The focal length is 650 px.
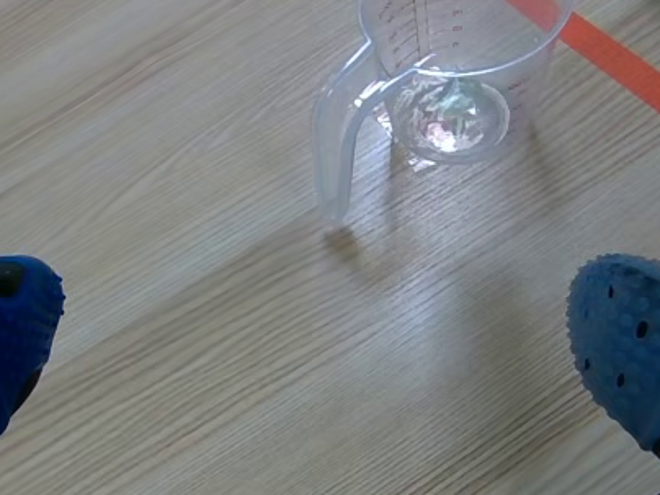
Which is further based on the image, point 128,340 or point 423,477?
point 128,340

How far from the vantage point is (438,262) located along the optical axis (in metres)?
0.32

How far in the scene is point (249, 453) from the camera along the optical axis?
292 mm

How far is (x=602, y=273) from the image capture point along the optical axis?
10.2 cm

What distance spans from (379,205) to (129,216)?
0.478 feet

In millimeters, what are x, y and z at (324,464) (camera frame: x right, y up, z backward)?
(-3, -97, -285)

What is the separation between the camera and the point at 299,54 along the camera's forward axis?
1.341ft

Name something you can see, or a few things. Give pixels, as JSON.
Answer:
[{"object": "clear cup", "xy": [456, 35]}]

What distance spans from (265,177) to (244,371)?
0.378ft

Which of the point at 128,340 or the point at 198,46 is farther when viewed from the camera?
the point at 198,46

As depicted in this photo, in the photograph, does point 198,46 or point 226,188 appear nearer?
point 226,188

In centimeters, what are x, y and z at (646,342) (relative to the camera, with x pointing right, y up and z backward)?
(4.3, -1.3, -9.2)

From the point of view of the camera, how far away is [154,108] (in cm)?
40.7

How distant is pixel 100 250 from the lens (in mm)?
361

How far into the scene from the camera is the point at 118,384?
31.8cm

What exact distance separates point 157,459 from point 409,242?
16.3 centimetres

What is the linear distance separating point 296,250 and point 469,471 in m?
0.14

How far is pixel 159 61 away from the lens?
1.404 ft
